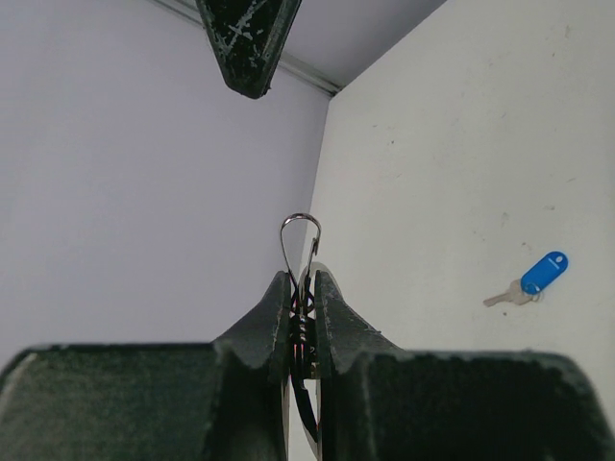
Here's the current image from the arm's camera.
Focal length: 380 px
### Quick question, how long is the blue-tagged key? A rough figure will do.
5 cm

